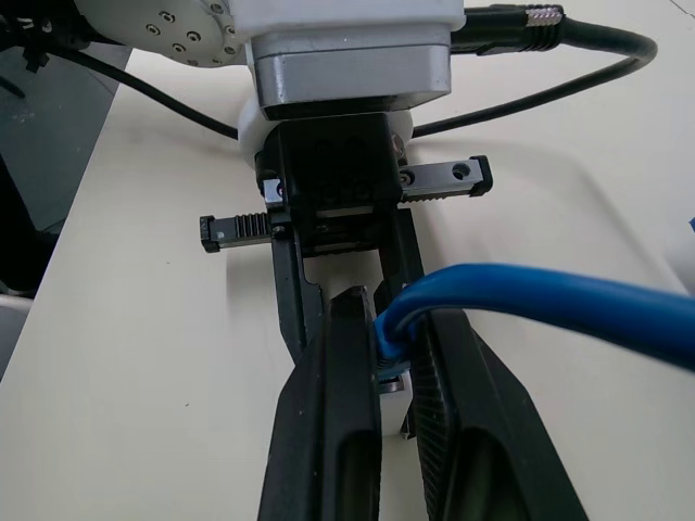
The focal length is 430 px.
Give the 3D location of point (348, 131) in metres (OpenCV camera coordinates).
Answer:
(0.002, -0.038, 0.127)

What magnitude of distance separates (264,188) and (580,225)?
0.16m

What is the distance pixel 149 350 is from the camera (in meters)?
0.17

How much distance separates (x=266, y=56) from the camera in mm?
85

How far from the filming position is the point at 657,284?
0.638ft

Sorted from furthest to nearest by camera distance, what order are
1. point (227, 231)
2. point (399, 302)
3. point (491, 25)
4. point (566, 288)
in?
point (227, 231) → point (491, 25) → point (399, 302) → point (566, 288)

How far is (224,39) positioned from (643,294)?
0.615 ft

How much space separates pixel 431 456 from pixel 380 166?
84 millimetres

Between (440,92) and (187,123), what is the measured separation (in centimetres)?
18.2

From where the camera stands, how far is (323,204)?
0.411ft

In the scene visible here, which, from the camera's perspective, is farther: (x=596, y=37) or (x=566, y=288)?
(x=596, y=37)

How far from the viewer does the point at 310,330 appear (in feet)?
0.41

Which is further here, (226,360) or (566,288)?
(226,360)

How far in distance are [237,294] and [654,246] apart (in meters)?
0.20

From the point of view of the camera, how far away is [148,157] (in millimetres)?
225

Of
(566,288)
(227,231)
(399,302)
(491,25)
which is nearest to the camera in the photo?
(566,288)

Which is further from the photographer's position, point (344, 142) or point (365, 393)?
point (344, 142)

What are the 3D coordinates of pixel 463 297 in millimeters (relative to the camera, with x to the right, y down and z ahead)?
(17, 5, 59)

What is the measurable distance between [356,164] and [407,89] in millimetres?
40

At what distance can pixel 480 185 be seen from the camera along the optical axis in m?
0.15

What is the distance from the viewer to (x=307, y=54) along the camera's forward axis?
84mm

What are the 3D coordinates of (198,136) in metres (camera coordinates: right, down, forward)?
(-0.077, -0.067, 0.230)

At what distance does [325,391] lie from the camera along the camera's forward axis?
0.211 ft
